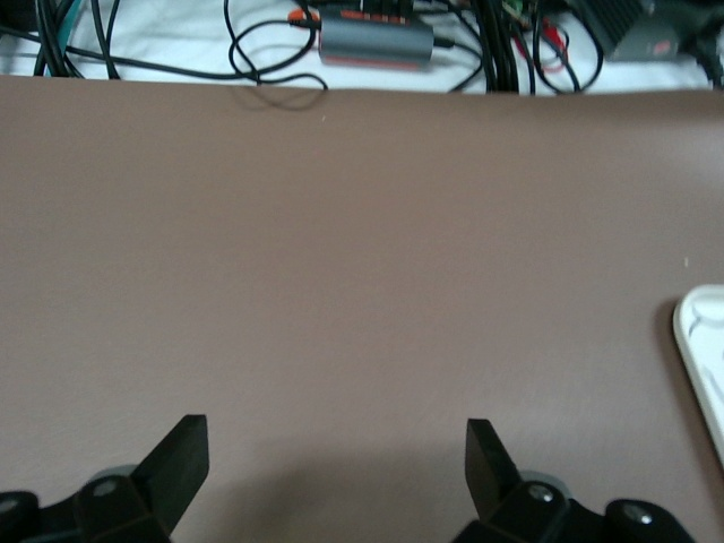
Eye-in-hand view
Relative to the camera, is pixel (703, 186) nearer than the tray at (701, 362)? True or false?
False.
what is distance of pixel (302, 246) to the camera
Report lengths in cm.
28.1
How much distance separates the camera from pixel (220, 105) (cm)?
31.9
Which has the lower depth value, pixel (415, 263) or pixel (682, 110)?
pixel (415, 263)
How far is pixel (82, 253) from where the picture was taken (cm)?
25.5
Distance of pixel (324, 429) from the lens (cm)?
23.4
